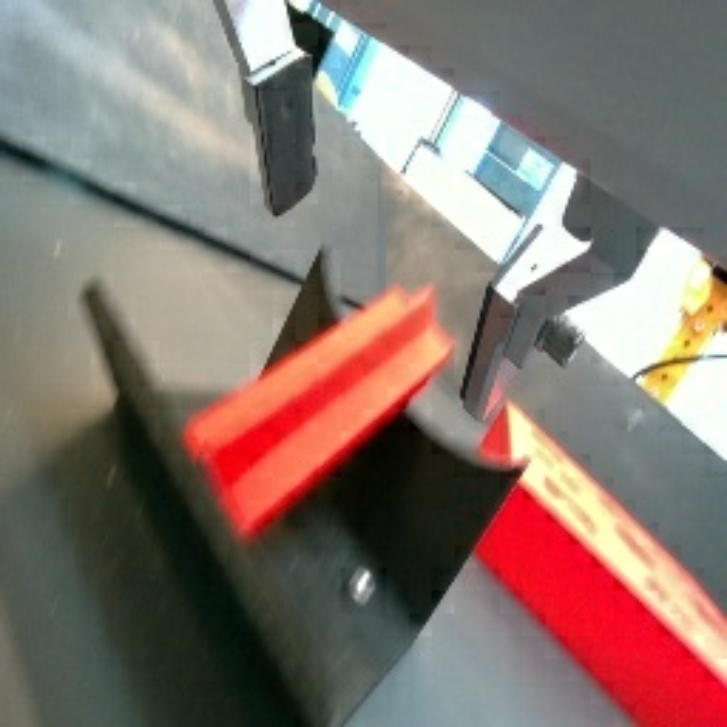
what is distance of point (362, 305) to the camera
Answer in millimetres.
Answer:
605 millimetres
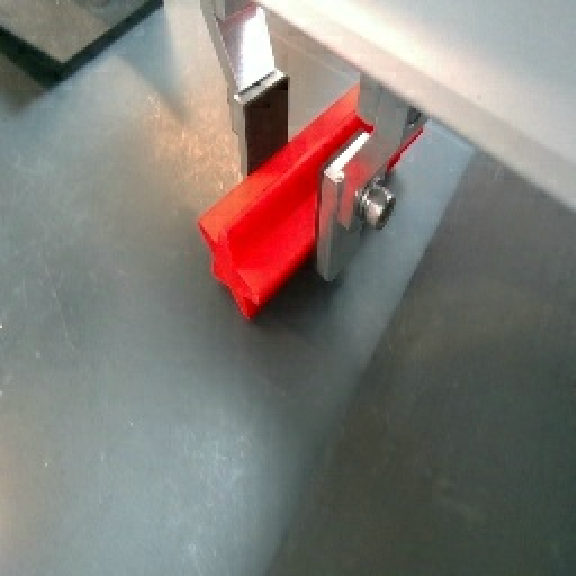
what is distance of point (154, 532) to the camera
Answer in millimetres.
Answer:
112 millimetres
